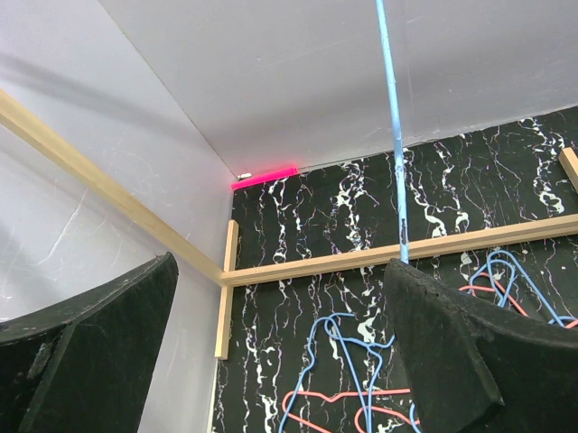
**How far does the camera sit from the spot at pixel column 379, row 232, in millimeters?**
The camera is 620 mm from the spot at pixel column 379, row 232.

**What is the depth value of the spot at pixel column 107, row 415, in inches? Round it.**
Close to 4 in.

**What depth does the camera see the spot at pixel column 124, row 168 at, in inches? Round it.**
20 in or so.

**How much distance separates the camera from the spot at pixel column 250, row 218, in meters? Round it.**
Somewhere near 0.75 m.

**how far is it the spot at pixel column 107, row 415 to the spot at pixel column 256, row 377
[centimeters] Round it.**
Best guess: 51 cm.

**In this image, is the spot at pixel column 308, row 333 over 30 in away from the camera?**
Nope.

